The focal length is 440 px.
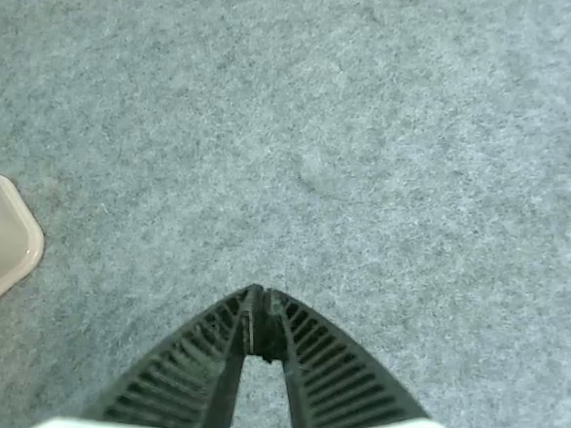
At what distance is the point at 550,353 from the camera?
177 millimetres

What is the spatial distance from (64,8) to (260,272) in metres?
0.237

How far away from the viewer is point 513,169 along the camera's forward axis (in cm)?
20.3

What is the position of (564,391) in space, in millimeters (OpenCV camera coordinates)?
(111, 71, 172)

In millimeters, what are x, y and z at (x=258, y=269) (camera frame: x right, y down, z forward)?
(-13, 27, 212)

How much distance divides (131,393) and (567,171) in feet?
0.662

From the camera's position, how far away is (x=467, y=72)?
0.229m

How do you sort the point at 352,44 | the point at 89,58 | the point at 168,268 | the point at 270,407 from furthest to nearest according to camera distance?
the point at 89,58
the point at 352,44
the point at 168,268
the point at 270,407

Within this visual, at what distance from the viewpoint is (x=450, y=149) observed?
0.700 ft

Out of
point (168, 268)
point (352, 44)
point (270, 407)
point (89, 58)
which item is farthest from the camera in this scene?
point (89, 58)

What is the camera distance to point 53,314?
227 mm

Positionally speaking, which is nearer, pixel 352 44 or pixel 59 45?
pixel 352 44

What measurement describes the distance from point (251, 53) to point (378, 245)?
138 millimetres

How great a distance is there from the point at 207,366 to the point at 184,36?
0.236 metres

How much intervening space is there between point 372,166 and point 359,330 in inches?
3.15

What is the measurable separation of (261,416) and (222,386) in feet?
0.381

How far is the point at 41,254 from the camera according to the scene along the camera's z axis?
24.1cm

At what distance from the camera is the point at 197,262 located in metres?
0.220

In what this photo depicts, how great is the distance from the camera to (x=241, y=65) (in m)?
0.258

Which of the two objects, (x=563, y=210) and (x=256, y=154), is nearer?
(x=563, y=210)

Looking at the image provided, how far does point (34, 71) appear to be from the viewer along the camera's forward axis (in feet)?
0.947

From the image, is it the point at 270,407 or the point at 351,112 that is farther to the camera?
the point at 351,112

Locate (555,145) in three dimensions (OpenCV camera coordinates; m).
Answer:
(0.126, -0.032, 0.203)
